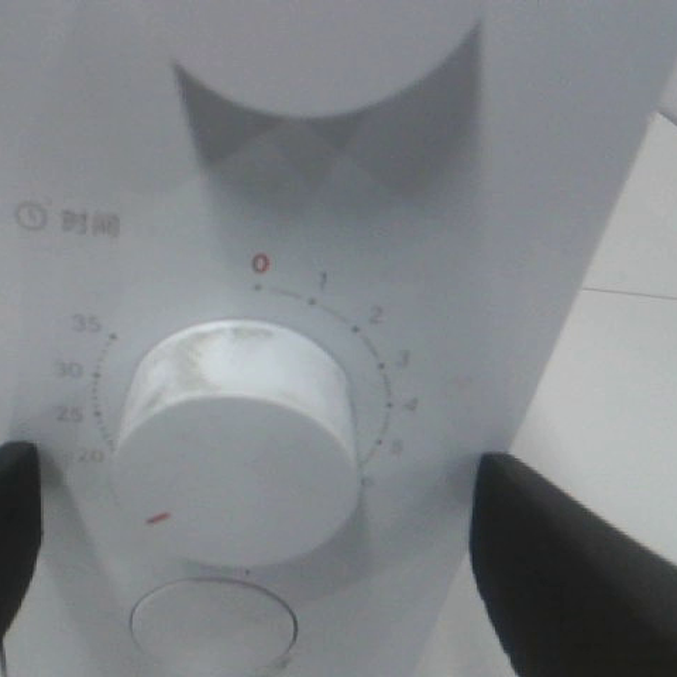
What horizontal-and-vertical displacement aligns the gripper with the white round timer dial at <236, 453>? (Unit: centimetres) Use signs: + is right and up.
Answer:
[-0.5, +1.9]
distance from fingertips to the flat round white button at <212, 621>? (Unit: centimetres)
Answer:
4.2
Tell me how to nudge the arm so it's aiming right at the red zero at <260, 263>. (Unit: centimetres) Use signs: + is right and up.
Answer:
[-0.1, +4.3]
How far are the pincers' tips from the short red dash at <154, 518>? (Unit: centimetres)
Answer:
2.3
